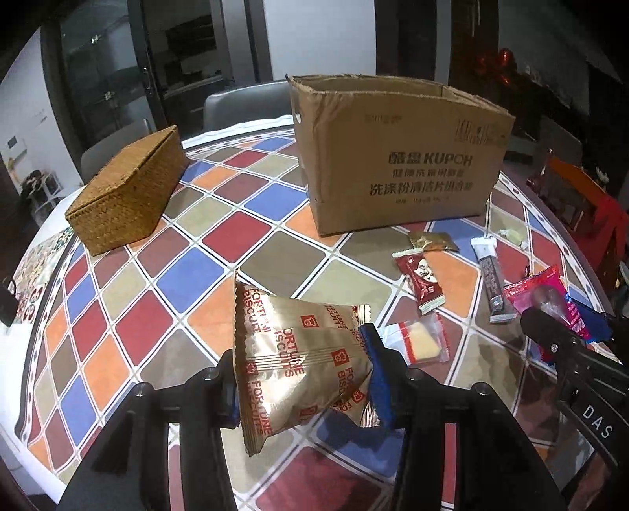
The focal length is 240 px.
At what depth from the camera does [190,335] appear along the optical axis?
19.5 cm

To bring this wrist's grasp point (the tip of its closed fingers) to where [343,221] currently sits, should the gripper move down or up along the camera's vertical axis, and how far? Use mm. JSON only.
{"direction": "up", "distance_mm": 81}

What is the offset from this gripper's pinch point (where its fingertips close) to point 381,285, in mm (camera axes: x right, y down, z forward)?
(65, -18, 85)

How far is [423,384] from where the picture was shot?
6.8cm

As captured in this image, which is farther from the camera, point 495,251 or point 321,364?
point 495,251

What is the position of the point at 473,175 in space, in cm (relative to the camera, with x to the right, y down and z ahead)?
(18.0, -10.2, 21.0)

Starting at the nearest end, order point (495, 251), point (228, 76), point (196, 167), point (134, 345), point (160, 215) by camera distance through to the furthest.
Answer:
point (134, 345)
point (495, 251)
point (160, 215)
point (196, 167)
point (228, 76)

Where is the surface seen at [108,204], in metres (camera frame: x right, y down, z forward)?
(-0.273, -0.085, 0.231)

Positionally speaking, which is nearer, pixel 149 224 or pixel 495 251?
pixel 495 251

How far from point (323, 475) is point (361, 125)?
259 mm

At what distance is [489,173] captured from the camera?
209 mm

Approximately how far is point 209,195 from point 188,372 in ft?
0.866

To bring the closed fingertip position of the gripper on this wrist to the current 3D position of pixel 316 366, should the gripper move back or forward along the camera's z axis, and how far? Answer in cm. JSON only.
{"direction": "back", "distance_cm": 5.1}

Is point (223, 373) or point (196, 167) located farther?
point (196, 167)

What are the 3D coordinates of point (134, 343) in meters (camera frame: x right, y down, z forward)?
(-0.181, 0.078, 0.190)

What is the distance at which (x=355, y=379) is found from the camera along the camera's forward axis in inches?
3.30

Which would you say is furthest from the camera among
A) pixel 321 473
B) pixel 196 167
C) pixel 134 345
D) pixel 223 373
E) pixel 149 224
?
pixel 196 167

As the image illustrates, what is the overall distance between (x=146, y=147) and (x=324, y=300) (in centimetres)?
38.8

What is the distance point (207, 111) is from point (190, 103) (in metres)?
2.830

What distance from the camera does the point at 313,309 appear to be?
0.321 ft

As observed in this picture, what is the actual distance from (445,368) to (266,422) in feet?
0.515

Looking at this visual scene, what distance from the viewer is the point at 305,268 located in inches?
9.24

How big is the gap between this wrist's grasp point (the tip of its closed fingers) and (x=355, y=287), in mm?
96

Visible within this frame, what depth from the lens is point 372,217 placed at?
246 millimetres

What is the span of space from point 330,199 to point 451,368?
0.182 meters

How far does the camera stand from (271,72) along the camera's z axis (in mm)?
986

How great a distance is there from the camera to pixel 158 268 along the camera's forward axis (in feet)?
0.823
